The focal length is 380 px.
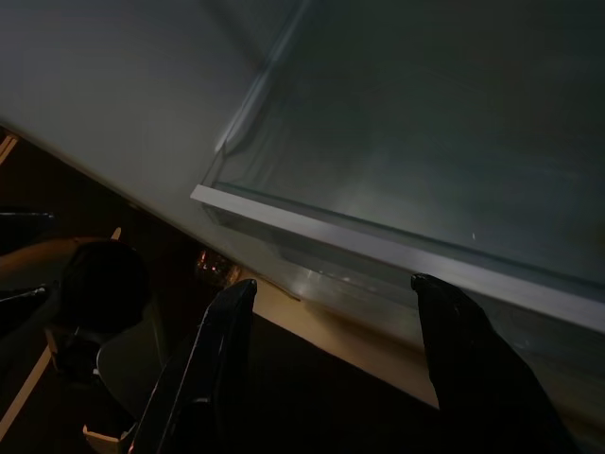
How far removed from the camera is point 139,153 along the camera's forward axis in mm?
258

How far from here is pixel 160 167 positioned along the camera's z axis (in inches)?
10.88

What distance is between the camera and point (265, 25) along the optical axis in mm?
316

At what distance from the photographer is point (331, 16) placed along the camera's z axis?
0.340 m

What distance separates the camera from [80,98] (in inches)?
8.53

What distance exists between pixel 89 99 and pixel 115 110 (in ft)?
0.056

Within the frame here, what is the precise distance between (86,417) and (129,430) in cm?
6.0

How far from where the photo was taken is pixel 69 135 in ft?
0.714

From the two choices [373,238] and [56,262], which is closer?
[373,238]

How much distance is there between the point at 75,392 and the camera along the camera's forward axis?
42.5 centimetres

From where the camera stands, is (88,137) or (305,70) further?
(305,70)

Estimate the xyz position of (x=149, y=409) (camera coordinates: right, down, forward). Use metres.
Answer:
(-0.027, 0.033, 0.067)

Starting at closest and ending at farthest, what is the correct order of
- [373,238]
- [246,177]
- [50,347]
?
1. [373,238]
2. [246,177]
3. [50,347]

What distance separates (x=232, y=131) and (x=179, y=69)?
0.066 metres

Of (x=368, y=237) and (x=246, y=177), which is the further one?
(x=246, y=177)

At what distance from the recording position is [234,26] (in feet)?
0.961

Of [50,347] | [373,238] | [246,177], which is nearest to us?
[373,238]

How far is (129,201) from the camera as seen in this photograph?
274 millimetres

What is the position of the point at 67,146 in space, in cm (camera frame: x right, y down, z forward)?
(-13.5, -4.4, 21.9)

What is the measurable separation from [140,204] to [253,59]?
0.150 meters

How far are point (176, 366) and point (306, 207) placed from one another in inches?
7.98

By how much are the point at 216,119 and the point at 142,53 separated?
0.252 feet

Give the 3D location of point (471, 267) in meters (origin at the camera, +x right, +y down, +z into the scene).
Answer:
(0.088, 0.023, 0.200)
